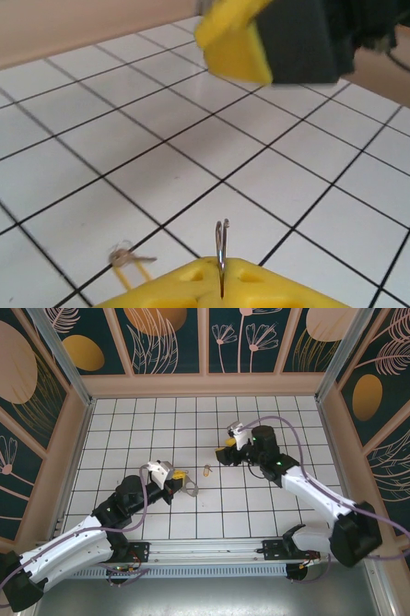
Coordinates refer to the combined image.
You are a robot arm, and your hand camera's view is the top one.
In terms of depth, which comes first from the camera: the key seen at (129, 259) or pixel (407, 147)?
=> The key seen at (129, 259)
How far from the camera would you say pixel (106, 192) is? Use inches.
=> 16.0 in
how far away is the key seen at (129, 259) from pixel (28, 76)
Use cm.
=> 37.7 cm
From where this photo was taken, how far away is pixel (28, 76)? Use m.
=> 0.572 m
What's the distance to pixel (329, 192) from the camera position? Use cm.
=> 44.5 cm
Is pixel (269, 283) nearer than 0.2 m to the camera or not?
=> Yes
